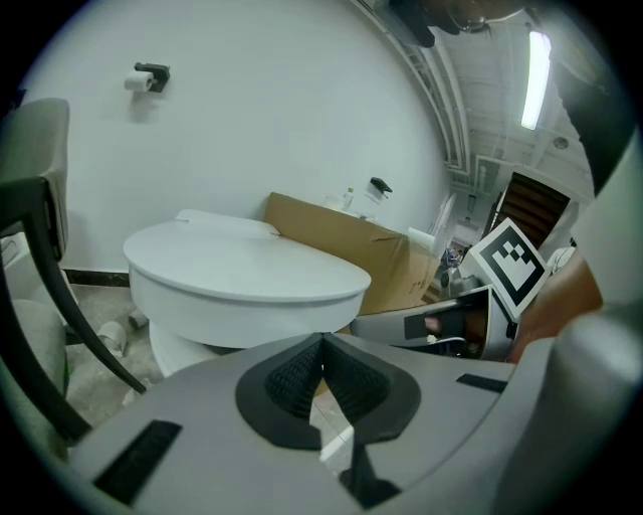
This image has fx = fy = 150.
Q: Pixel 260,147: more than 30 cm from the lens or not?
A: Yes.
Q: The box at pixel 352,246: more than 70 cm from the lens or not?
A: No.
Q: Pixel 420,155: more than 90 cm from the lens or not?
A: Yes.
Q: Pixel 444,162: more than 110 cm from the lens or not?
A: Yes.
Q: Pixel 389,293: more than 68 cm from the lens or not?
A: No.
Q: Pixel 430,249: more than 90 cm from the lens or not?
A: No.
